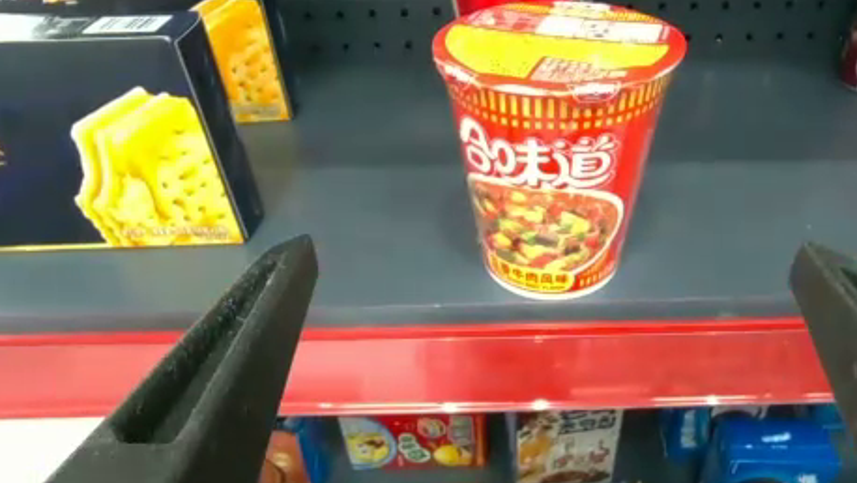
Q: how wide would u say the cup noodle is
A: 7.1 centimeters.
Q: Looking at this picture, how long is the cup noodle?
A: 10.8 centimeters.
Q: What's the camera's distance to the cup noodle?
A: 20.4 centimeters.
